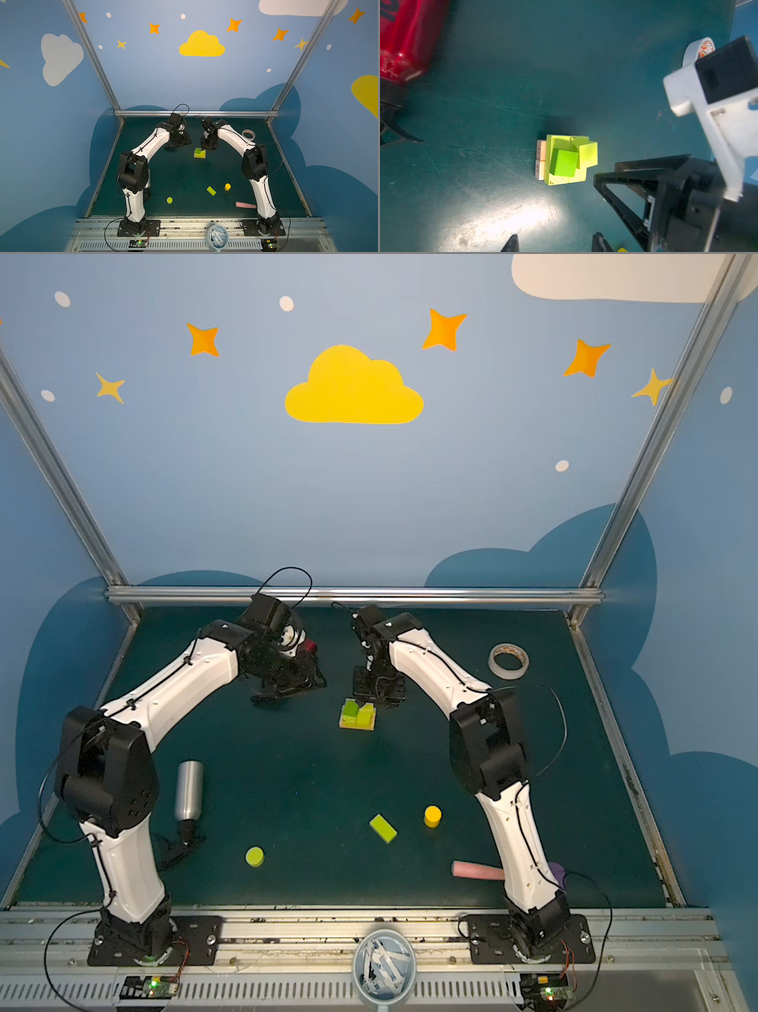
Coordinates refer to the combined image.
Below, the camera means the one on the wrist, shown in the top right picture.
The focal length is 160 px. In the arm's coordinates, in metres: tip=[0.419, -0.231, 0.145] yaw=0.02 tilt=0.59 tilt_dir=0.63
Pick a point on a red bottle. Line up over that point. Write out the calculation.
Red bottle: pixel (394, 30)
Going straight down, the gripper lands at: (504, 175)
Offset right in the image ≈ -0.079 m
Offset up in the image ≈ 0.124 m
Image right, in the arm's axes = (cos(yaw), sin(yaw)) = (cos(0.02), sin(0.02)) = (1.000, 0.020)
Image up, in the arm's axes = (-sin(yaw), cos(yaw)) = (-0.020, 1.000)
Move = offset right · image right + offset up · image up = -0.079 · (1.000, 0.020) + 0.124 · (-0.020, 1.000) = (-0.081, 0.122) m
New position = tip + move = (0.419, -0.231) + (-0.081, 0.122) = (0.338, -0.109) m
Distance to move = √((-0.081)² + 0.122²) = 0.146 m
Lined up to begin with (within 0.02 m)? 0.146 ≥ 0.02, so no
